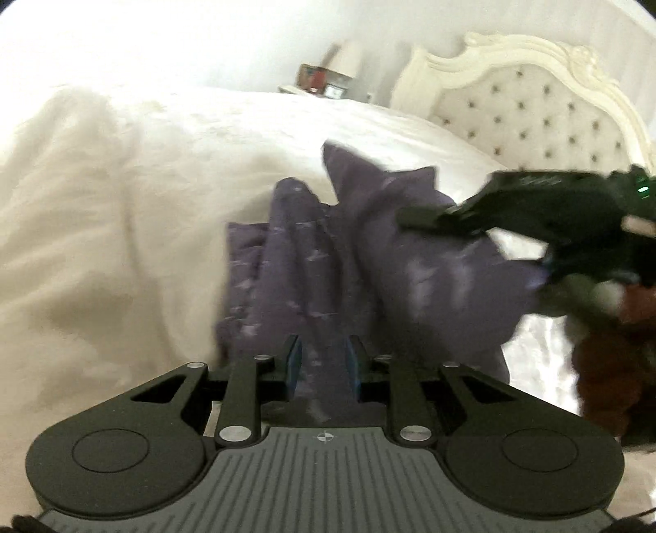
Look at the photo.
Compared with the surface at <171, 62>, is the surface at <456, 43> closer to the camera?
Answer:
no
Compared with the surface at <377, 14>, is the surface at <504, 74> closer to the camera?
Answer:
yes
Now find how far the surface at <456, 43> is from the surface at <504, 74>. Give it in mm.
Answer:
about 355 millimeters
Give the 3D distance separating the surface at <524, 87> and the surface at <171, 62>. Give it in mm.
Answer:
about 1738 millimeters
